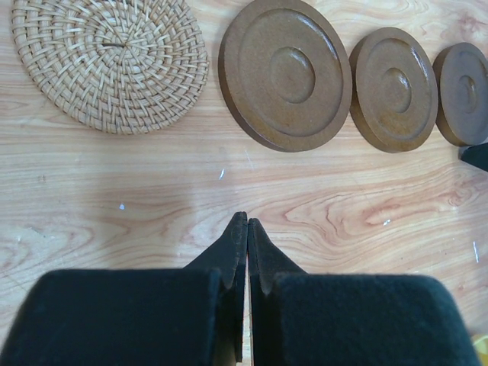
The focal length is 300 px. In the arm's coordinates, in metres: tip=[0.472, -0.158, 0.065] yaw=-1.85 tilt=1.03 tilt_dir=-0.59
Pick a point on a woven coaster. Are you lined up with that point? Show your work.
Woven coaster: at (120, 64)
Spot straight below the gripper: (213, 219)
Error right in the picture ≈ -0.061 m
Error up in the picture ≈ 0.086 m
Picture right, in the arm's axes = (cos(yaw), sin(yaw)) = (cos(-1.85), sin(-1.85)) = (-0.276, -0.961)
Picture up, in the arm's axes = (-sin(yaw), cos(yaw)) = (0.961, -0.276)
Move = error right * picture right + error up * picture up = -0.061 * (-0.276, -0.961) + 0.086 * (0.961, -0.276) = (0.099, 0.035) m
Goal = tip + move = (0.472, -0.158) + (0.099, 0.035) = (0.571, -0.123) m
Length of the move = sqrt(0.099^2 + 0.035^2) = 0.105 m
Lined up (within 0.02 m)? 0.105 >= 0.02, so no
